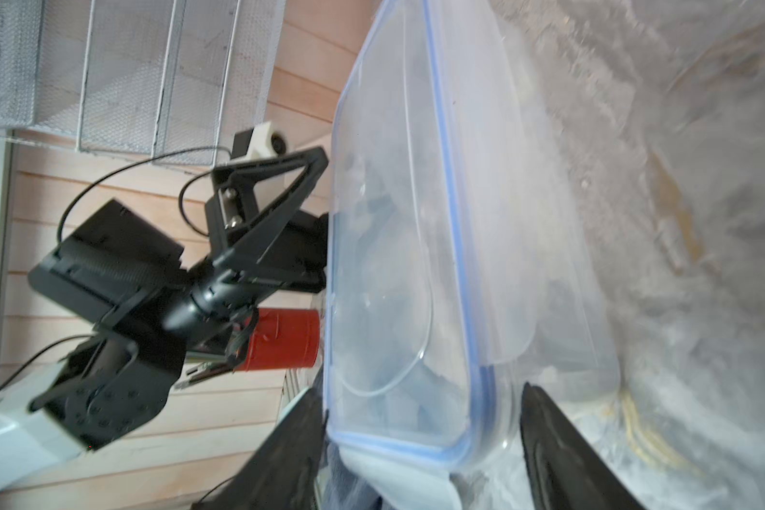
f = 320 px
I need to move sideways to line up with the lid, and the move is 1.0 cm right.
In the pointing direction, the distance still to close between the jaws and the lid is 0.5 cm.
